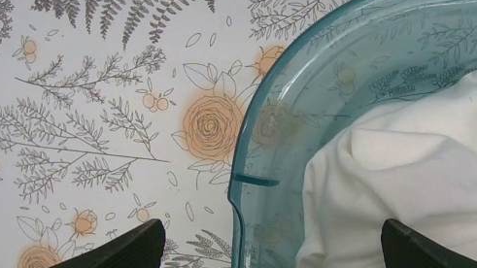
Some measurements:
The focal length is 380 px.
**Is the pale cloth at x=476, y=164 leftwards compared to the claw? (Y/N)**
N.

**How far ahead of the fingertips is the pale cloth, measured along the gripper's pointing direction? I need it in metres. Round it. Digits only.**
0.02

